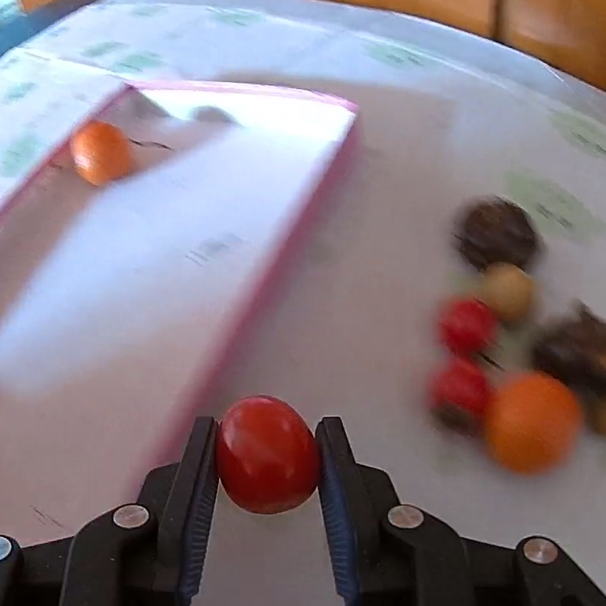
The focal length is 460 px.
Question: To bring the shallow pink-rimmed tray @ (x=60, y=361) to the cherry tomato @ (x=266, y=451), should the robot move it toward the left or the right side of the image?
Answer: right

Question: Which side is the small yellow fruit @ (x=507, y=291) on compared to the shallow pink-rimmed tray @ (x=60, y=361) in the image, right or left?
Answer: right

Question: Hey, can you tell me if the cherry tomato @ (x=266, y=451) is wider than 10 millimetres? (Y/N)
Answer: Y.

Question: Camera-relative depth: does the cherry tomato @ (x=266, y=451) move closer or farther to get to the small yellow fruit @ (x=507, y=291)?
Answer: farther

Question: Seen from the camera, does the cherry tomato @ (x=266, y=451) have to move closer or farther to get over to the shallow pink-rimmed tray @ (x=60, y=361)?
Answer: farther

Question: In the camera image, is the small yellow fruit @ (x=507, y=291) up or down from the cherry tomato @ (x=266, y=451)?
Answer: up

